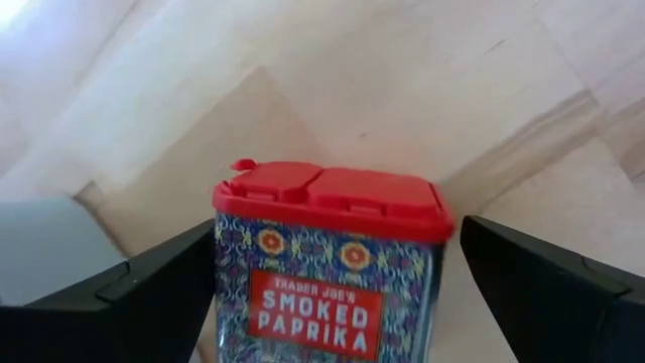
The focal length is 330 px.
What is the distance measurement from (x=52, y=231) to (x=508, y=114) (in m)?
0.183

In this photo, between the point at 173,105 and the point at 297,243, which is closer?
the point at 297,243

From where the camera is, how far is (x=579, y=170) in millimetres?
115

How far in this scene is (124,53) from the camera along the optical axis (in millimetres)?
141

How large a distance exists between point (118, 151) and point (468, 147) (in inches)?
5.93

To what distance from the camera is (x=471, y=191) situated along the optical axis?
0.406ft

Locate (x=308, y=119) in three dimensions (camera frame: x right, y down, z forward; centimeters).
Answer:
(-0.5, -2.4, 13.1)

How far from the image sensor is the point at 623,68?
10.8cm

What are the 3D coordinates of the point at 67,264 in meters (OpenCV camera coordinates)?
(-0.101, 0.034, 0.129)

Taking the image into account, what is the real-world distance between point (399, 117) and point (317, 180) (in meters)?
0.045

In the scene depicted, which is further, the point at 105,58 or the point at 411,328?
the point at 105,58

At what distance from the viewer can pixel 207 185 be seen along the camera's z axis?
145 millimetres

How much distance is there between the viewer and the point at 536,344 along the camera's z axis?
0.254 feet

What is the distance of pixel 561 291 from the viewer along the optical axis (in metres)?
0.069

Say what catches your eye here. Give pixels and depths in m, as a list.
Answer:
- paprika tin (333, 263): 0.084 m

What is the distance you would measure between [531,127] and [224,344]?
123 mm

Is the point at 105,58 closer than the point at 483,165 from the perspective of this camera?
No

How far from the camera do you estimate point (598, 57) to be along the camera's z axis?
108 mm
